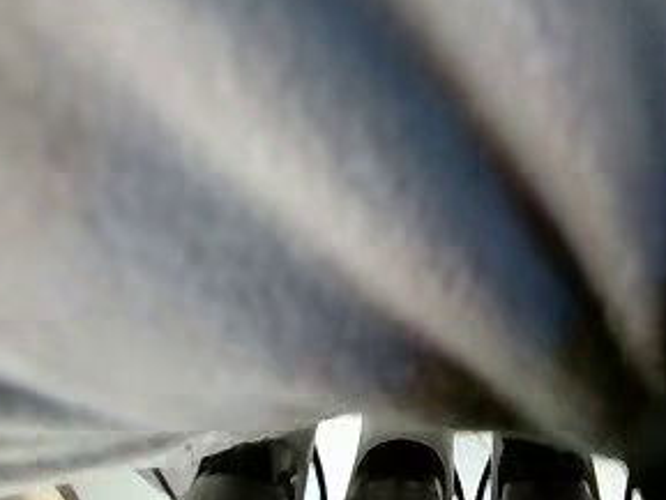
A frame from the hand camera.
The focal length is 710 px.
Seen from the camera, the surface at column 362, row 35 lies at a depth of 0.055 meters.
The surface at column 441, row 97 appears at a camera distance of 0.057 meters.
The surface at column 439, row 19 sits 0.053 meters from the camera.
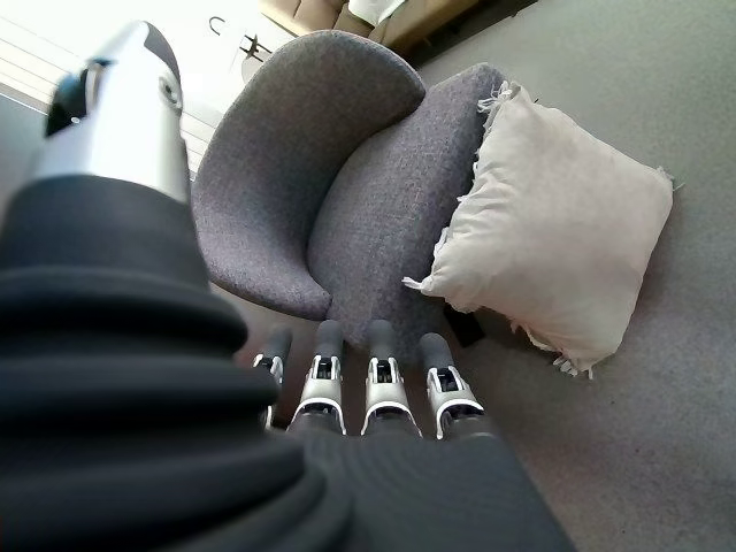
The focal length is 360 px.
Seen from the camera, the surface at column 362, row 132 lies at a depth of 1.034 meters.
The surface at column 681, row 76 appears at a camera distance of 0.796 meters.
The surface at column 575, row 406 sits 0.710 meters from the camera.
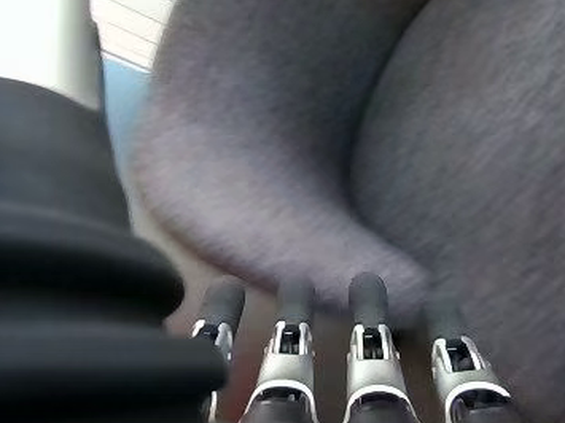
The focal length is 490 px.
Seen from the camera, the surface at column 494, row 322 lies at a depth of 0.453 meters.
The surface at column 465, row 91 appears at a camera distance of 0.606 meters.
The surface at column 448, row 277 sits 0.527 meters from the camera.
